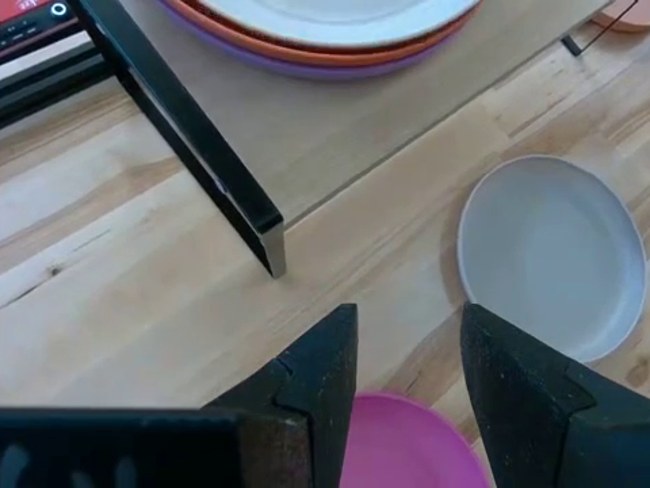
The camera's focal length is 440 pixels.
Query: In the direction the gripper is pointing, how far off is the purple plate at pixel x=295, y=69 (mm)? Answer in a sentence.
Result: The approach depth from the fingertips to the purple plate at pixel x=295, y=69 is about 130 mm.
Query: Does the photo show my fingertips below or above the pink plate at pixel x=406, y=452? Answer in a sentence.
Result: In the photo, the fingertips are above the pink plate at pixel x=406, y=452.
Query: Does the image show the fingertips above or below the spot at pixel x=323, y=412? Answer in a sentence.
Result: The fingertips appear above the spot at pixel x=323, y=412 in the image.
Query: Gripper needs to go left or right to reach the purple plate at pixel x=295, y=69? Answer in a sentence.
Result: To bring the tool in line with the purple plate at pixel x=295, y=69, nudge it left.
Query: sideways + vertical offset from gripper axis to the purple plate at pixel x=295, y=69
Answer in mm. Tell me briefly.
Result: Move the gripper 49 mm left and 64 mm up.
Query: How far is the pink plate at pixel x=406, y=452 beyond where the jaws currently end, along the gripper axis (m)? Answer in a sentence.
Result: Along the gripper's pointing direction, the pink plate at pixel x=406, y=452 lies ahead of the fingertips by 0.159 m.
